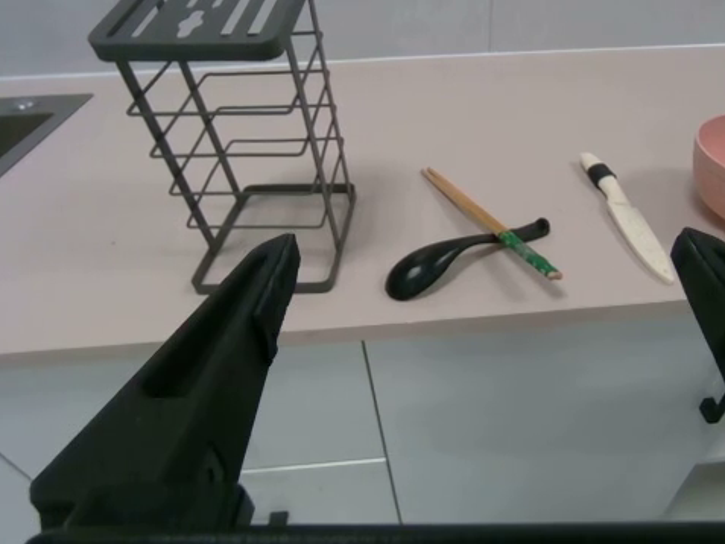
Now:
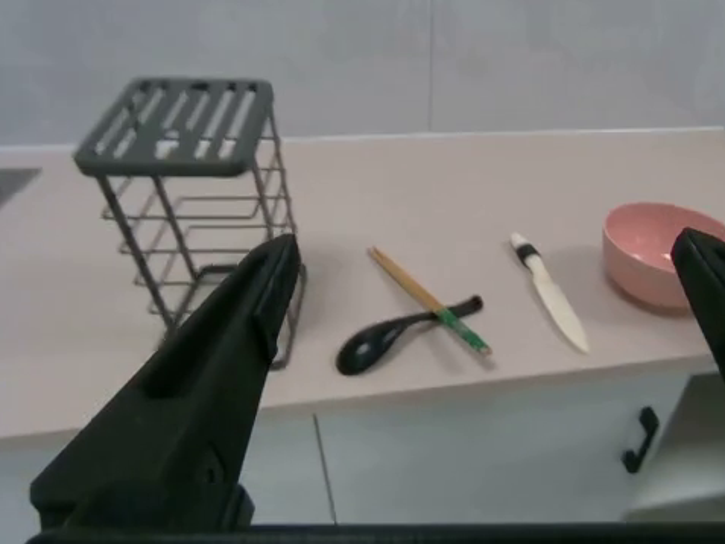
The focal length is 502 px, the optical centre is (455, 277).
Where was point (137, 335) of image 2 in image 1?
[181, 254]
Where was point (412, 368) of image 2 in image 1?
[469, 294]
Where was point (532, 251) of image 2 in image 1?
[607, 172]
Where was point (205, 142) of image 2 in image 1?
[233, 19]
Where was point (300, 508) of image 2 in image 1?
[350, 439]
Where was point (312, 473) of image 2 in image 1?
[362, 404]
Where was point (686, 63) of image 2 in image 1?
out of view
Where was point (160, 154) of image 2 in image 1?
[183, 33]
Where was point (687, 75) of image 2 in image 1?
out of view
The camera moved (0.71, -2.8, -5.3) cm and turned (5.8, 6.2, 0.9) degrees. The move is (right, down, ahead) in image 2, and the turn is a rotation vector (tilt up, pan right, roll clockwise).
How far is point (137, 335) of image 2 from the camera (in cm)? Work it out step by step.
Match in image 1: (181, 254)
Lens distortion: small
With the camera's turn undone = (181, 254) rotated by (-5.8, -6.2, -0.9) degrees = (105, 310)
Parallax in x = 105 - 137 = -32 px
Pixels from centre = 105 - 455 = -350 px
Depth = (focal length · move right - pixels from centre · move ahead) / parallax = (502 · 0.71 - (-350) · (-5.3)) / (-32) = (356.42 - 1855) / (-32) = -1498.58 / (-32) = 46.8 cm
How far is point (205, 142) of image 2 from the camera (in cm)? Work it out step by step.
Match in image 1: (233, 19)
Lens distortion: small
With the camera's turn undone = (233, 19) rotated by (-5.8, -6.2, -0.9) degrees = (173, 72)
Parallax in y = 72 - 142 = -70 px
Pixels from centre = 72 - 277 = -205 px
Depth = (focal length · move down - pixels from centre · move ahead) / parallax = (502 · (-2.8) - (-205) · (-5.3)) / (-70) = (-1405.6 - 1086.5) / (-70) = -2492.1 / (-70) = 35.6 cm
